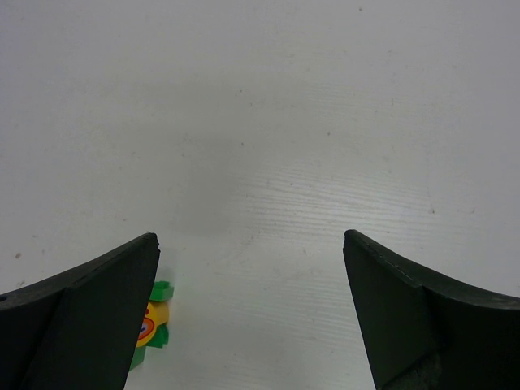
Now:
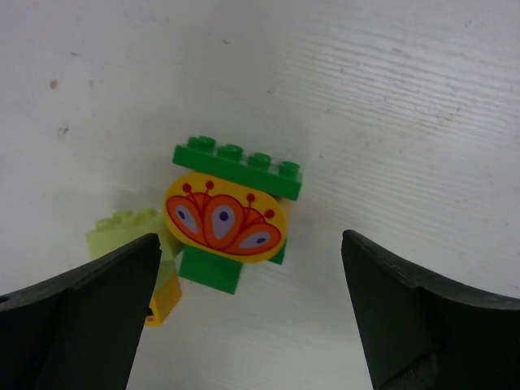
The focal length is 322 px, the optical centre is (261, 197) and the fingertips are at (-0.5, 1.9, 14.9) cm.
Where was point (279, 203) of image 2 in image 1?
[152, 305]
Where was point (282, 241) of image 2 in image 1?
[155, 328]
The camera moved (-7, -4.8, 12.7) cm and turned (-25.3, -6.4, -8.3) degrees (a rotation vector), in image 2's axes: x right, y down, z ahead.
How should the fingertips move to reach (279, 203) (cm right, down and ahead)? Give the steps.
In image 1: (152, 305)
Lens distortion: small
With the camera's turn undone = (152, 305) rotated by (25.3, 6.4, 8.3) degrees = (191, 145)
Parallax in x = 191 - 279 = -88 px
Pixels from centre = 191 - 261 = -70 px
Depth = (focal length · move right - pixels from centre · move ahead) / parallax = (322 · (-7) - (-70) · 12.7) / (-88) = (-2254 - (-889)) / (-88) = -1365 / (-88) = 15.5 cm
Right of the camera = (x - centre x) · depth / focal length = (279 - 261) · 15.5 / 322 = 0.9 cm
Down from the camera = (y - centre y) · depth / focal length = (203 - 197) · 15.5 / 322 = 0.3 cm
From the fingertips = (right, down, depth) - fingertips = (0.9, 0.3, 15.5) - (-0.5, 1.9, 14.9) = (1.4, -1.6, 0.6) cm
Would closing now pinch that exact spot? no
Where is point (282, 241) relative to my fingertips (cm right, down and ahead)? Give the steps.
In image 1: (155, 328)
Lens distortion: small
With the camera's turn undone = (155, 328) rotated by (25.3, 6.4, 8.3) degrees = (193, 166)
Parallax in x = 193 - 282 = -89 px
Pixels from centre = 193 - 261 = -68 px
Depth = (focal length · move right - pixels from centre · move ahead) / parallax = (322 · (-7) - (-68) · 12.7) / (-89) = (-2254 - (-863.6)) / (-89) = -1390.4 / (-89) = 15.6 cm
Right of the camera = (x - centre x) · depth / focal length = (282 - 261) · 15.6 / 322 = 1.0 cm
Down from the camera = (y - centre y) · depth / focal length = (241 - 197) · 15.6 / 322 = 2.1 cm
From the fingertips = (right, down, depth) - fingertips = (1.0, 2.1, 15.6) - (-0.5, 1.9, 14.9) = (1.5, 0.2, 0.7) cm
Would closing now pinch that exact spot? yes
